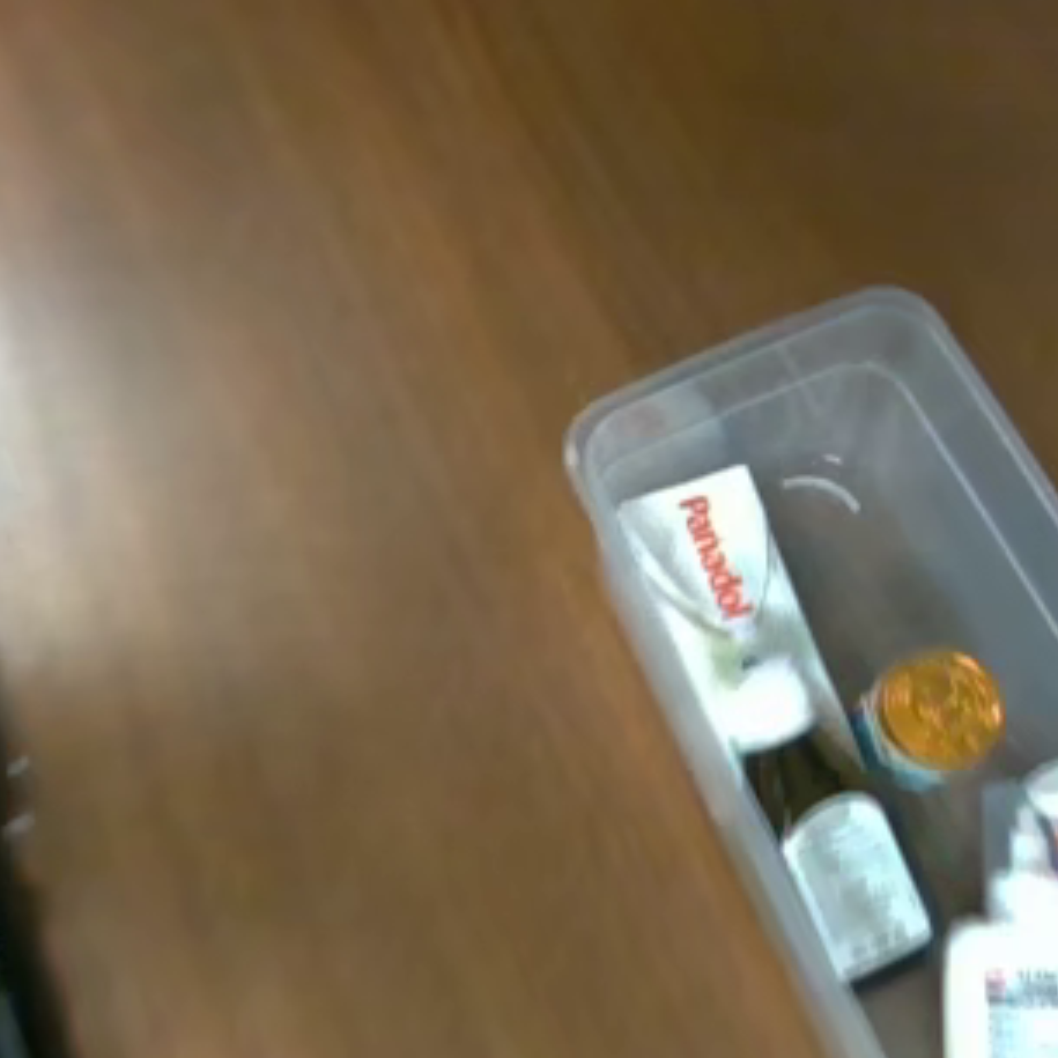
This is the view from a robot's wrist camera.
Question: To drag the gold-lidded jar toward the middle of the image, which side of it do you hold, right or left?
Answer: left

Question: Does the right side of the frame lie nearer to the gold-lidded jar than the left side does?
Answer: yes

